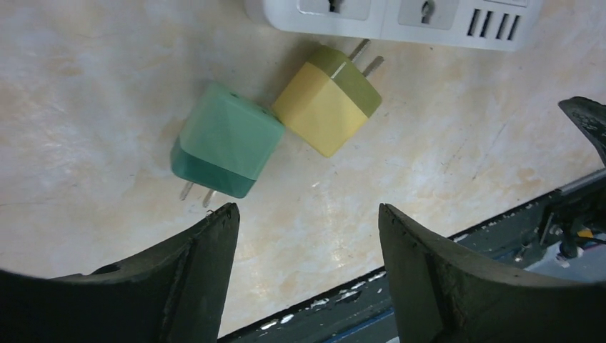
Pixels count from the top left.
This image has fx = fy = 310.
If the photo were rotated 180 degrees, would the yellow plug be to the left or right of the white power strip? right
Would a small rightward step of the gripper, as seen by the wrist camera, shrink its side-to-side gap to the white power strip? yes
